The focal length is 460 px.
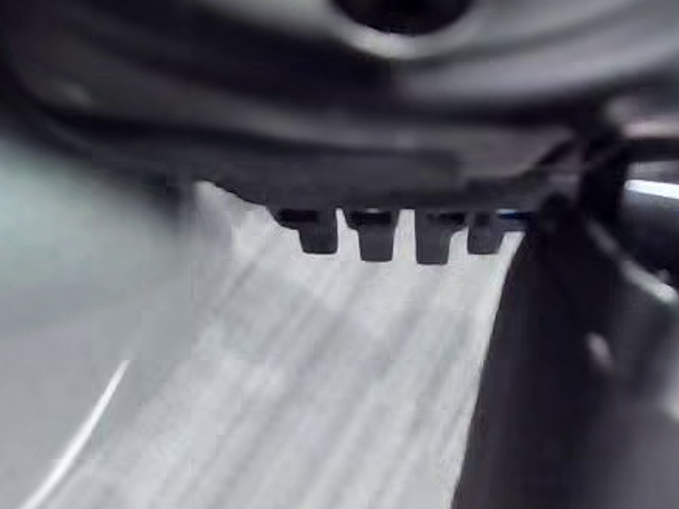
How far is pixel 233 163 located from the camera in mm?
67

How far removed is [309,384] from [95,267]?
52.9 cm

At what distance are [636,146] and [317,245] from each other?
0.099m

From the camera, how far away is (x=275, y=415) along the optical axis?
599mm

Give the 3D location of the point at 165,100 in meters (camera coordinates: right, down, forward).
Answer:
(-0.020, -0.018, 0.057)

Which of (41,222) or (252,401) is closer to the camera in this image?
(41,222)

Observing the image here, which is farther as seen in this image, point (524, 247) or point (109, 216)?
point (109, 216)

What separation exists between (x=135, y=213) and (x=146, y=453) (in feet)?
1.781

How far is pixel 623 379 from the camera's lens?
4.4 cm

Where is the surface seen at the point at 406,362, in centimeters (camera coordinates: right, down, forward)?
(9.4, 15.2, 63.8)

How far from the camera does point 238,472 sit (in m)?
0.582

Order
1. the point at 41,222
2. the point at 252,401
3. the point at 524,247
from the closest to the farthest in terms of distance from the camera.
the point at 524,247 < the point at 41,222 < the point at 252,401

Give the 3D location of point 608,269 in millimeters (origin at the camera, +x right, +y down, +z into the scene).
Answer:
(29, 2, 46)

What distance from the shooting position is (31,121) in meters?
0.081

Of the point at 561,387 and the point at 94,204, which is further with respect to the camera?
the point at 94,204

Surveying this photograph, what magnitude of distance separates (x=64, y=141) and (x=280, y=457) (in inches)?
22.86

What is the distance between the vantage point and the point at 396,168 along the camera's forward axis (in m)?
0.060

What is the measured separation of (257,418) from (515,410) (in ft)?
1.896

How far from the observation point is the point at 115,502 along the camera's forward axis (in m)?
0.548

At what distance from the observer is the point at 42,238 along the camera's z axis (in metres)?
0.097

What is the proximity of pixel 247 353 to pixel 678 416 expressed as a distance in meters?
0.588

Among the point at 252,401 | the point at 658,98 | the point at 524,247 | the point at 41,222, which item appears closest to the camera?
the point at 658,98

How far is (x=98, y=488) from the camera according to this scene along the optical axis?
21.50 inches
